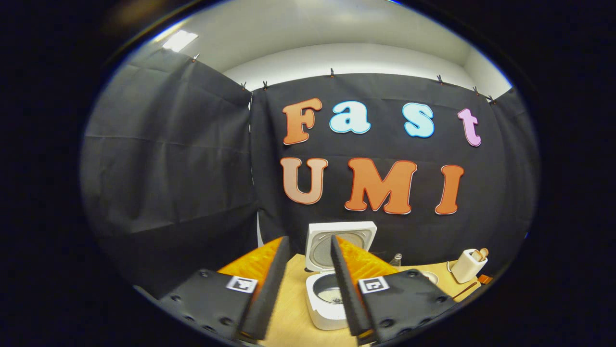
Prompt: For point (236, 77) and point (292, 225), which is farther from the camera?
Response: Point (236, 77)

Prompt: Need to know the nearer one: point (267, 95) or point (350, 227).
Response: Point (350, 227)

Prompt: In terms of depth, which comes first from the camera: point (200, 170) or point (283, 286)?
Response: Point (283, 286)

